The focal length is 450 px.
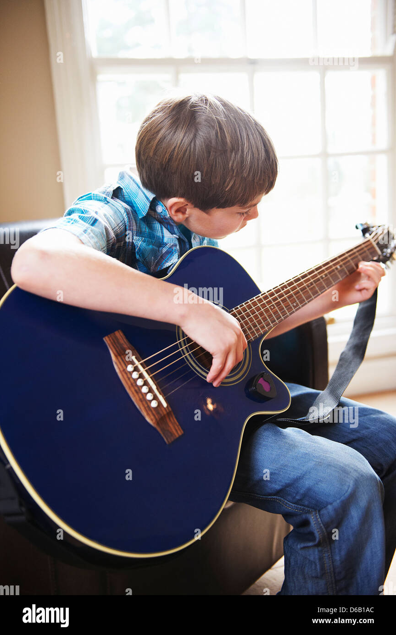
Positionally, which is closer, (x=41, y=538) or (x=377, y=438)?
(x=41, y=538)

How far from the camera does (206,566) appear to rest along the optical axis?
3.11 ft

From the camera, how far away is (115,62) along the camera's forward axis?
1.77 meters

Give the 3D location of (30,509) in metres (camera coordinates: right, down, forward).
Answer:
(-0.23, 0.26, 0.60)

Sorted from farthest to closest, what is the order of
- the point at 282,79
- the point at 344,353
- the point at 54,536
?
1. the point at 282,79
2. the point at 344,353
3. the point at 54,536

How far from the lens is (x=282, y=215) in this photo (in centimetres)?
224

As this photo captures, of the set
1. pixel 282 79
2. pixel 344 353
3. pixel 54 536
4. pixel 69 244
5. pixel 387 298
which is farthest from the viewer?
pixel 387 298

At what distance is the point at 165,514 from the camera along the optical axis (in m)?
0.67

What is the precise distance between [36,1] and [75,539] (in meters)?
1.75

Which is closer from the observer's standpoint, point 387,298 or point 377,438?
point 377,438

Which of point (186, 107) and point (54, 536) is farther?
point (186, 107)

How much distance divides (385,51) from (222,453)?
7.40ft

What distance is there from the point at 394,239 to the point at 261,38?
1.35 metres

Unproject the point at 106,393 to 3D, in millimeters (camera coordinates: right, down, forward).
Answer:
(-143, 118, 696)

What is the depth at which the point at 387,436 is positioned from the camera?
3.25ft

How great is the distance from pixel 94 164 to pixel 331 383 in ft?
4.23

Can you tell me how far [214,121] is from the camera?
87 cm

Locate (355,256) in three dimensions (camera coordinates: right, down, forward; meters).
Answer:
(0.39, -0.15, 1.11)

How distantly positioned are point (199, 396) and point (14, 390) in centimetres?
30

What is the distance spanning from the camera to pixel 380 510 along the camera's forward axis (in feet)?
2.59

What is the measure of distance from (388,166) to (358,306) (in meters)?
1.39

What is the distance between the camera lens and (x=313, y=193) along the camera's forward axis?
223 centimetres

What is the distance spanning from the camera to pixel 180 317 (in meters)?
0.76
